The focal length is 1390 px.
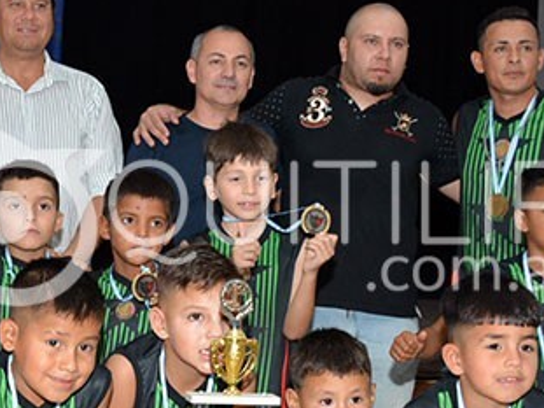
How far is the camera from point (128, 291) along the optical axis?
3.81 metres

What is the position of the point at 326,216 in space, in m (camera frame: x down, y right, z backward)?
(0.03, 0.13, -3.48)

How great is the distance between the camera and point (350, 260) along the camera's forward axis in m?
4.34

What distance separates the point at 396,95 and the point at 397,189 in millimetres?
344

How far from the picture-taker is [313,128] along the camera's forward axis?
4409mm

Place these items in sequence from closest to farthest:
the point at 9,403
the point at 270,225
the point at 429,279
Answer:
the point at 9,403
the point at 270,225
the point at 429,279

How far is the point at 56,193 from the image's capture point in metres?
3.80

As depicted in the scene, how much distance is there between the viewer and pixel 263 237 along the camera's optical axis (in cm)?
387

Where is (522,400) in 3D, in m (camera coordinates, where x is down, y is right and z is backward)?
(0.49, 0.62, -3.50)

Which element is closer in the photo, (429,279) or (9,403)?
(9,403)

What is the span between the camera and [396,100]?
4463 millimetres

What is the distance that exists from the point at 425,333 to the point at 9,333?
3.85 ft

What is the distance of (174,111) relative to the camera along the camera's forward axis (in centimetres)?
442

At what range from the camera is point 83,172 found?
175 inches

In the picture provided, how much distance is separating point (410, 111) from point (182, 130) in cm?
72

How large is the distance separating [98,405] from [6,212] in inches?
26.8

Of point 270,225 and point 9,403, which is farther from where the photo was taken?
point 270,225

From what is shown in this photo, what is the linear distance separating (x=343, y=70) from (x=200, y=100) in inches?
19.0

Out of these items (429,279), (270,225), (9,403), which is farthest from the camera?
(429,279)

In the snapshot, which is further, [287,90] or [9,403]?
[287,90]

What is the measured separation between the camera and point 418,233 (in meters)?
4.53

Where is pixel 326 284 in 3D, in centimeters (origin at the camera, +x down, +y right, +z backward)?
(25, 17, -436)

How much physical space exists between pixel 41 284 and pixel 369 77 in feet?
4.76
